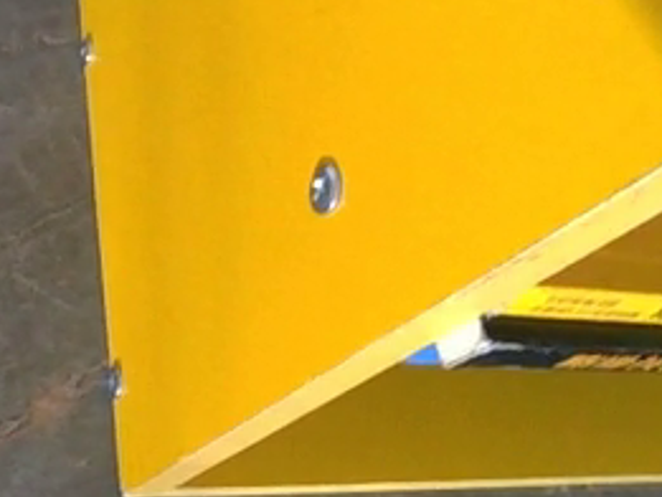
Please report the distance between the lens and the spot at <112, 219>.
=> Somewhere near 32.9 cm.
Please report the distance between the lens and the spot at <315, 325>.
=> Somewhere near 21.7 cm.
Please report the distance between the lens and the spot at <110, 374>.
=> Somewhere near 31.9 cm.
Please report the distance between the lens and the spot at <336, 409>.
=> Somewhere near 34.5 cm.
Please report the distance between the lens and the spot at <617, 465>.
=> Somewhere near 40.1 cm.
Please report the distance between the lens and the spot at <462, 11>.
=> Somewhere near 18.1 cm.
